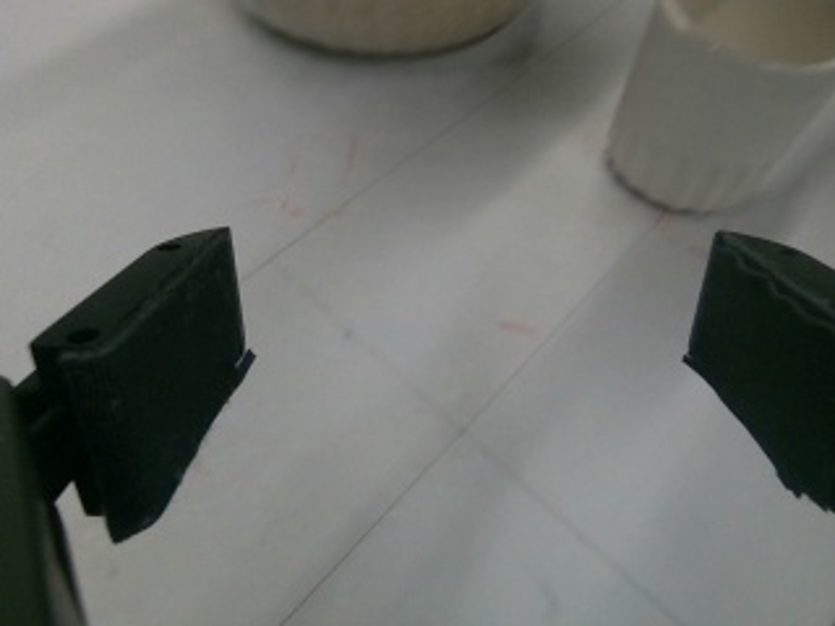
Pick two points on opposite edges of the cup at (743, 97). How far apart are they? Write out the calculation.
Real size ≈ 6.0 cm
Opposite edges: (634, 58), (811, 122)
Size in pixels = sqrt((811 - 634)^2 + (122 - 58)^2) = 188 px
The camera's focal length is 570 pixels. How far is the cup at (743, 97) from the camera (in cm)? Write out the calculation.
Distance = focal length * real size / size in pixels = 570 * 6.0 / 188 = 18.2 cm
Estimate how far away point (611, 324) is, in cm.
19.6
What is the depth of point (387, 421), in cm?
17.5
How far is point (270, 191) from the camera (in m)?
0.221
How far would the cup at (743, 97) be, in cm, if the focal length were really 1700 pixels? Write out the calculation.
Distance = focal length * real size / size in pixels = 1700 * 6.0 / 188 = 54.3 cm
